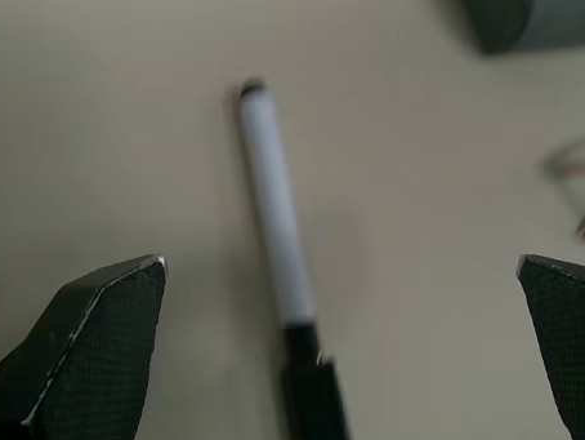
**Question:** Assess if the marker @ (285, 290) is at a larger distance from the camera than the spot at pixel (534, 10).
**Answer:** nope

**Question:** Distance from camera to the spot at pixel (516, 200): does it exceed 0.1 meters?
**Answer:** yep

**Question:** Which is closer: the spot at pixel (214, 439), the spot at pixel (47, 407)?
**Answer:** spot at pixel (47, 407)

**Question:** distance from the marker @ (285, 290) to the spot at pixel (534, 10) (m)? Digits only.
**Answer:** 0.132

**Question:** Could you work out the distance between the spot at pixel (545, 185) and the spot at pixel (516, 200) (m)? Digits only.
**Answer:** 0.015

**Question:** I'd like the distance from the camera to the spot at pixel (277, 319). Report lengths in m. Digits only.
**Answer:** 0.132

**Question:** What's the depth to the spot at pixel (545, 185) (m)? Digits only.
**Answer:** 0.174

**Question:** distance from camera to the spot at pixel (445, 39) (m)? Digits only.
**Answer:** 0.184

